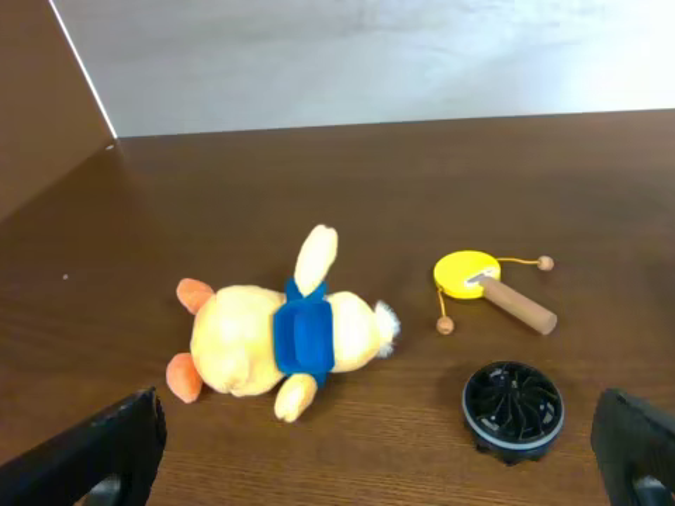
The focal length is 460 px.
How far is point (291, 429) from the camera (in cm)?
27.0
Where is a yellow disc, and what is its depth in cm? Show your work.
Position in the image: (466, 264)
Edge pixels: (433, 274), (499, 274)
Size in the image = 499 − 433 = 66 px
True size ≈ 4.9 cm
Depth = focal length × true size ÷ size in the image = 460 × 4.9 ÷ 66 = 34.2 cm
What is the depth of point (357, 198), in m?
0.474
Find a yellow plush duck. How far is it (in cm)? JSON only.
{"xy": [300, 335], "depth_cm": 26.2}
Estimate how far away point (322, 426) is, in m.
0.269
